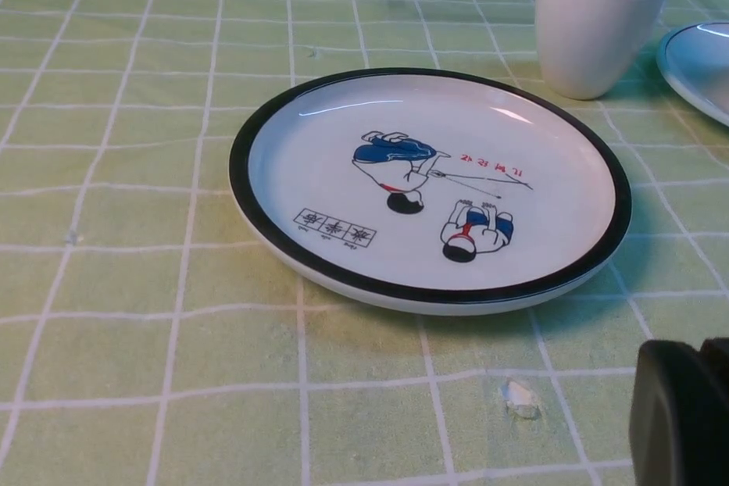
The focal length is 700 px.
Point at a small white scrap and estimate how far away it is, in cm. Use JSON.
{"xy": [520, 397], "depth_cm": 26.2}
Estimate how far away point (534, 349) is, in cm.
28.0
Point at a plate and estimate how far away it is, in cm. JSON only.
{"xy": [430, 190], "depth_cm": 34.7}
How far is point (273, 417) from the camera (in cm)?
24.4
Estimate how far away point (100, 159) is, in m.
0.347
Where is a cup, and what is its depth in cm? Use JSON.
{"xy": [583, 55], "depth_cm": 41.8}
